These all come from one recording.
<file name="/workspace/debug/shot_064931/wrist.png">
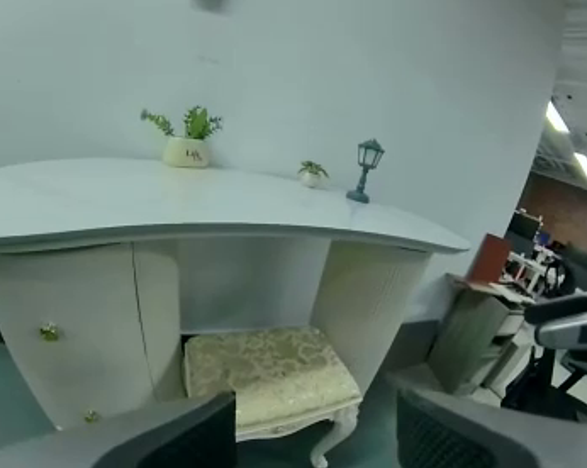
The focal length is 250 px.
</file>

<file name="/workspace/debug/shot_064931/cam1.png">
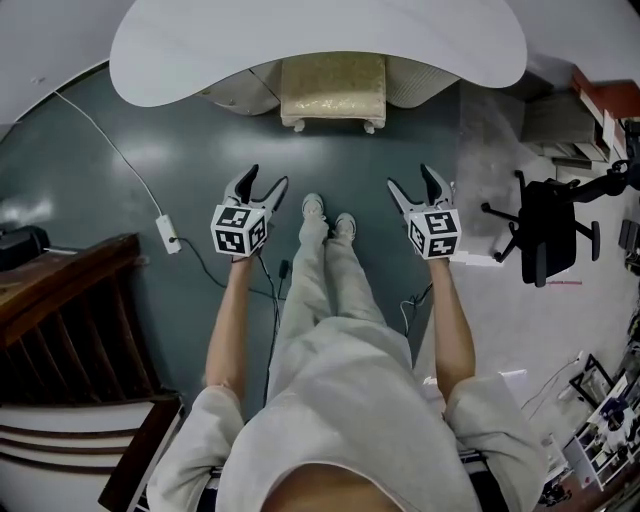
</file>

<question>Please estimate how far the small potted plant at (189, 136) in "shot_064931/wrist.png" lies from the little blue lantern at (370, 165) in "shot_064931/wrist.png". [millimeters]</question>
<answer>552</answer>
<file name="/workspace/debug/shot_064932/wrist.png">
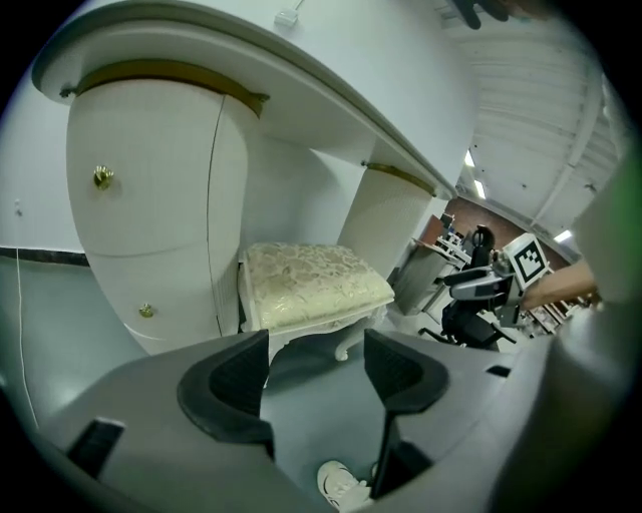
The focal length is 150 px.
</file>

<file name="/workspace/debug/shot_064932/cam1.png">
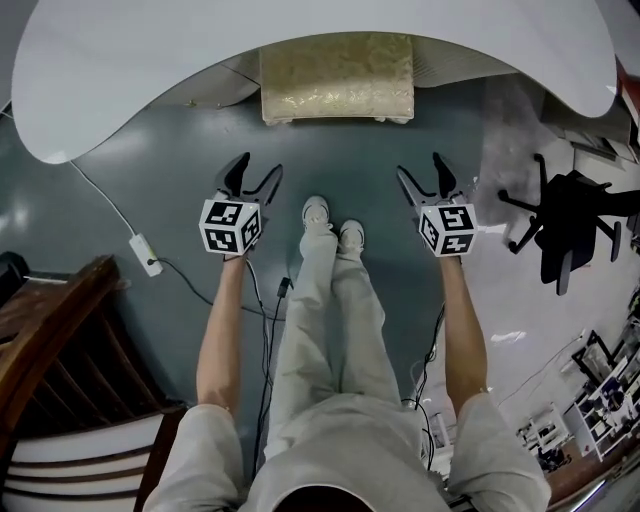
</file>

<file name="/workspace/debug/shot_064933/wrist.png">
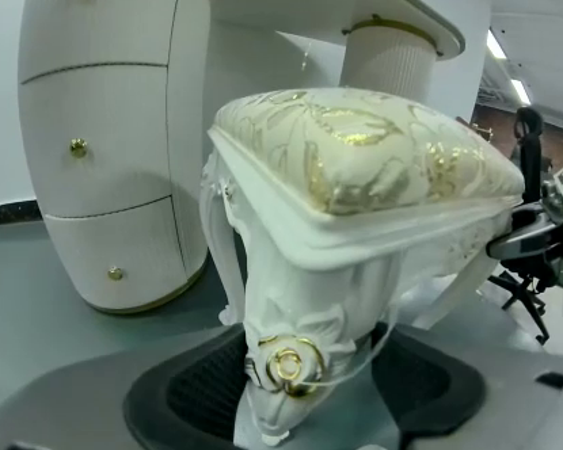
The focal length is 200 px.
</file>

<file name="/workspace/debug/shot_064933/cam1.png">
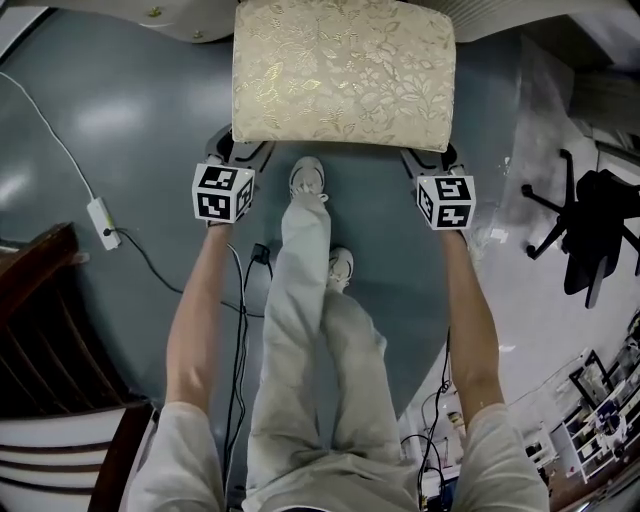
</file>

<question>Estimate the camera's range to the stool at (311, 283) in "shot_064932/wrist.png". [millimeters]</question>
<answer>305</answer>
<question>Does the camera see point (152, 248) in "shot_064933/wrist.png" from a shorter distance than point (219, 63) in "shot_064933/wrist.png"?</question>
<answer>yes</answer>
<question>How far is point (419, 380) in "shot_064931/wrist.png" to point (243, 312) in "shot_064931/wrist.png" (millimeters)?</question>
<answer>1340</answer>
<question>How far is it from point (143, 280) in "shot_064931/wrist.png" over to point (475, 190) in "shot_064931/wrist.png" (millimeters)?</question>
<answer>1599</answer>
